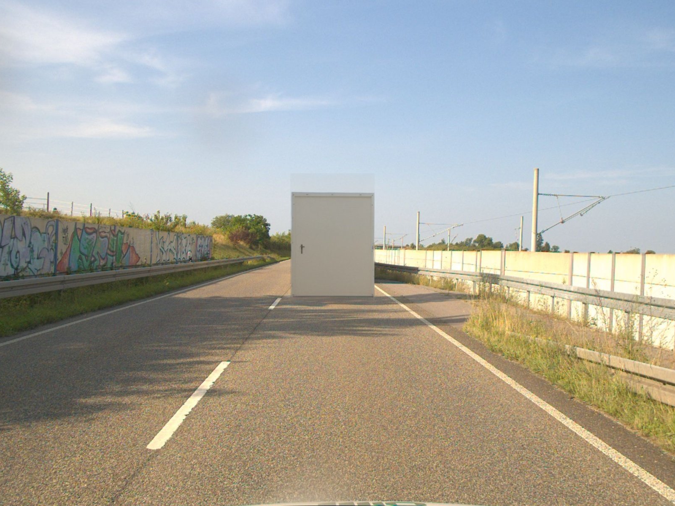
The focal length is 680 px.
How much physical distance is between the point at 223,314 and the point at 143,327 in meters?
2.68

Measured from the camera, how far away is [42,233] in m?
20.3

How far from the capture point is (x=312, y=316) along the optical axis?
15069 mm

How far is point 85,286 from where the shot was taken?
1808cm

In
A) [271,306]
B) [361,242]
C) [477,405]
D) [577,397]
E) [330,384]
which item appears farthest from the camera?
[361,242]

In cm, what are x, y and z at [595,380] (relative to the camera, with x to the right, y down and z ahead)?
(273, 129, 723)

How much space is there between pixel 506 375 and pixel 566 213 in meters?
32.6

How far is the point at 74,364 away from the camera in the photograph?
8.69m

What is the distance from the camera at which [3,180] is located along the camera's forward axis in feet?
83.0

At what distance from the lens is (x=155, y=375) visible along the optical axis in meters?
8.12

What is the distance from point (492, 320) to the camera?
12.2 metres

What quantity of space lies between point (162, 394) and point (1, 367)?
266cm

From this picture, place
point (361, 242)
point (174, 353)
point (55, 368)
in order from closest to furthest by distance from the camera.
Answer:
point (55, 368)
point (174, 353)
point (361, 242)

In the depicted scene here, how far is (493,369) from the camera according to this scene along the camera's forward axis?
8661 millimetres

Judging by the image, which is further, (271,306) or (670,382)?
(271,306)

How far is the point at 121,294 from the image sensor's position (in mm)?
18123

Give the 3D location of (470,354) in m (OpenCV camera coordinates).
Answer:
(1.90, 1.39, 9.77)

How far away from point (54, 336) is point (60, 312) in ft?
8.40

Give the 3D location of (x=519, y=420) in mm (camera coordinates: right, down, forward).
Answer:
(1638, 1437, 6155)

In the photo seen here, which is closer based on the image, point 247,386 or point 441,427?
point 441,427

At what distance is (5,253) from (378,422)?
15068 mm

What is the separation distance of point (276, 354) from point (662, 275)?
59.4ft

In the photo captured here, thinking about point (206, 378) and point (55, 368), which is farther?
point (55, 368)
